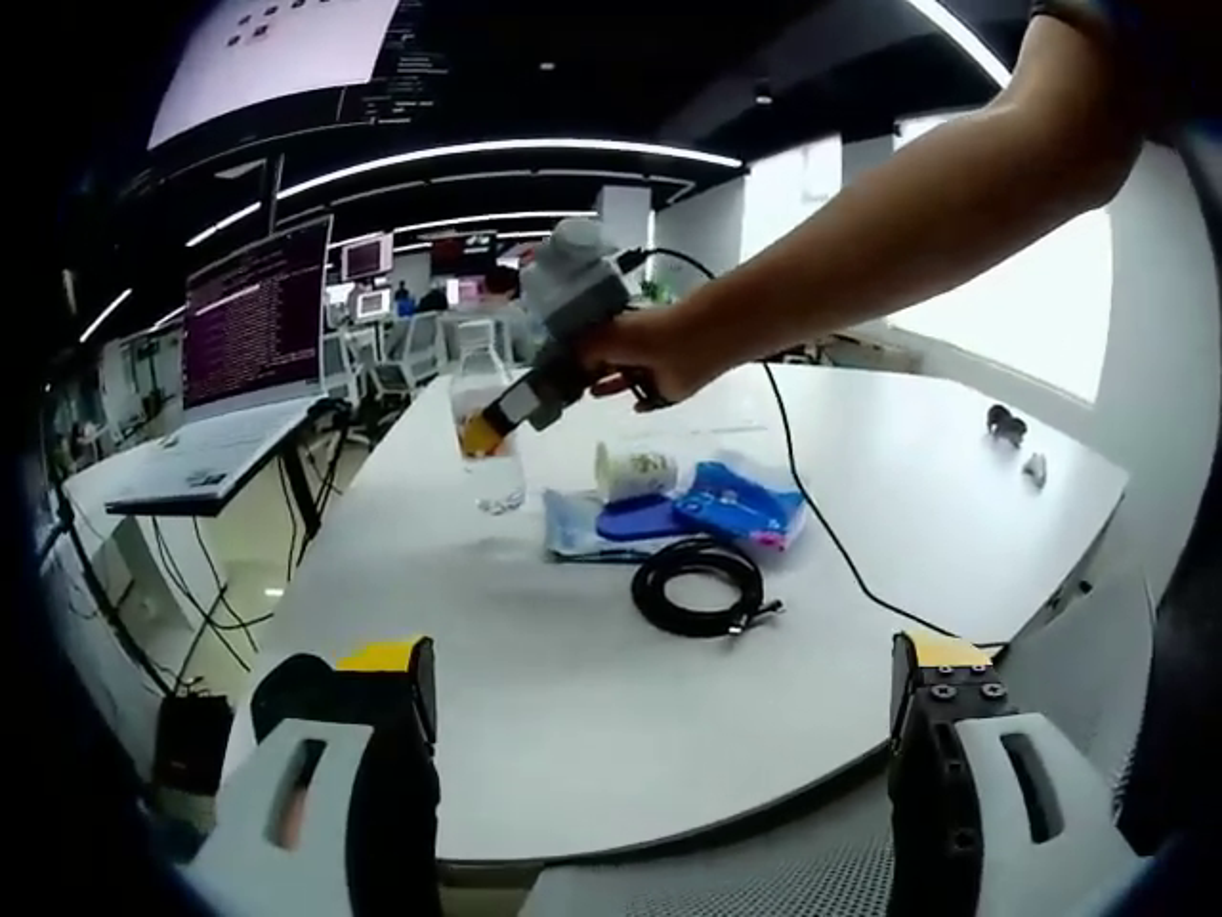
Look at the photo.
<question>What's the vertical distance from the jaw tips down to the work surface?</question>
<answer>15.0 centimeters</answer>
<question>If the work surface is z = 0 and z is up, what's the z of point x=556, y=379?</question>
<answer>18.4 centimeters</answer>
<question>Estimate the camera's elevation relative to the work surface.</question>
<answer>25.0 centimeters</answer>
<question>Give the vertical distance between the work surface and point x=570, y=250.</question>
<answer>27.4 centimeters</answer>
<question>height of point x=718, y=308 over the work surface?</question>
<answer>23.9 centimeters</answer>
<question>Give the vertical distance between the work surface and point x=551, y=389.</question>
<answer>17.8 centimeters</answer>
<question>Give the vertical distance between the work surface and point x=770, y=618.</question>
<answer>0.0 centimeters</answer>
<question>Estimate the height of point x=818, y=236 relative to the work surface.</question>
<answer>28.7 centimeters</answer>
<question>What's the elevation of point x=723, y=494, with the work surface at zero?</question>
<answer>3.9 centimeters</answer>
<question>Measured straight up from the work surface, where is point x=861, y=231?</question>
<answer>29.3 centimeters</answer>
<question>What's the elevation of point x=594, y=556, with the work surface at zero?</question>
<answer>0.0 centimeters</answer>
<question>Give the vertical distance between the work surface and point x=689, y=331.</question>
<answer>22.3 centimeters</answer>
